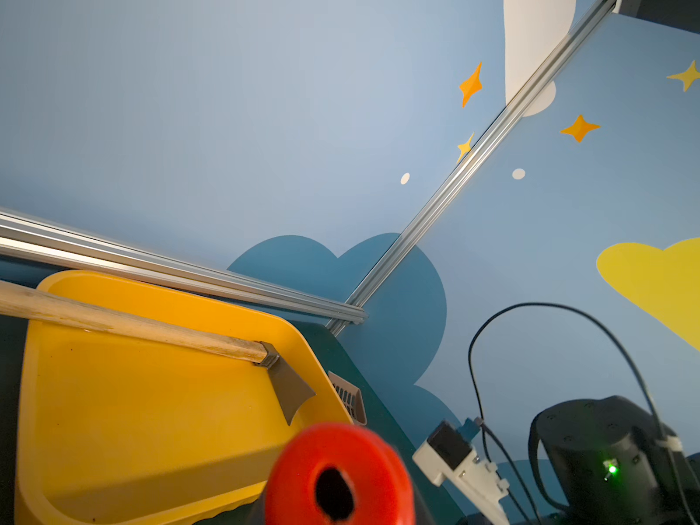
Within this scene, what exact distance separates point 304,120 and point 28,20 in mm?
261

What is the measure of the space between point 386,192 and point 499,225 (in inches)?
10.80

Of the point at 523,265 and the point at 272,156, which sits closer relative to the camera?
the point at 272,156

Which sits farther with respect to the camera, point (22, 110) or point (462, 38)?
point (462, 38)

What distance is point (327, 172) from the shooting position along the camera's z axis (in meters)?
0.492

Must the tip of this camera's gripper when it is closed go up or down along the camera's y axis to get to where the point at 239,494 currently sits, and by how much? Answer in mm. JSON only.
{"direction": "down", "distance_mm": 126}

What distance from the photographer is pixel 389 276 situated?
777 millimetres

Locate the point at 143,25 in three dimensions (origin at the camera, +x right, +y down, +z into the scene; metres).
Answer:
(-0.184, -0.196, 0.268)

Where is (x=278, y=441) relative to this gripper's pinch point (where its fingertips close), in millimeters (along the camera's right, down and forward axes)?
(-92, 168, 283)

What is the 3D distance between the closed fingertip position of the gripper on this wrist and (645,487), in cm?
22.6

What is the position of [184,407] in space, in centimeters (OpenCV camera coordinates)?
(-19.0, 15.6, 31.7)

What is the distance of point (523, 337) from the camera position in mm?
618

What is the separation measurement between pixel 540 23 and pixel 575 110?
18.2 cm

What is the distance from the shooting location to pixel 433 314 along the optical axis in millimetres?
709

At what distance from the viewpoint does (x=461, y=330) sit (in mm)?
674

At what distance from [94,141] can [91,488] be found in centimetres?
29.3

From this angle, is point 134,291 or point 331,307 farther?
point 331,307

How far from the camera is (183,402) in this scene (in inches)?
12.64

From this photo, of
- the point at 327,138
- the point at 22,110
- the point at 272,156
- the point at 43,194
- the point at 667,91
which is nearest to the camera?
the point at 22,110

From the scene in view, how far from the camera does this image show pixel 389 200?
2.087 ft

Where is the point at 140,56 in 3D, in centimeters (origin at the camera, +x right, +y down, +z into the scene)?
(-19.4, -17.7, 27.7)

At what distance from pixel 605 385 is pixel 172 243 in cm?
76.3

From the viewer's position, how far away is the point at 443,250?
72.8cm

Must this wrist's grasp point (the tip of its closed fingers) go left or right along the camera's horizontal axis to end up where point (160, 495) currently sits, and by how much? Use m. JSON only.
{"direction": "left", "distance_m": 0.164}

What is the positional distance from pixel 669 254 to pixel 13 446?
89.7cm

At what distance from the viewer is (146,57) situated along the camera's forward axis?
0.280m

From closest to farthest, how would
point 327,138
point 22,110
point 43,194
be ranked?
point 22,110, point 43,194, point 327,138
